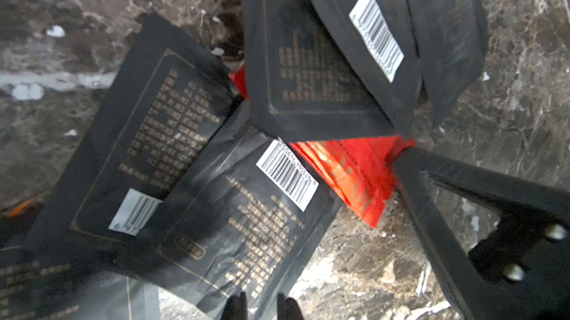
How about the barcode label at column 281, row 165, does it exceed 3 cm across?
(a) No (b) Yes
(a) No
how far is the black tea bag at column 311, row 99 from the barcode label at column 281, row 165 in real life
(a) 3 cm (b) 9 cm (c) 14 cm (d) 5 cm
(a) 3 cm
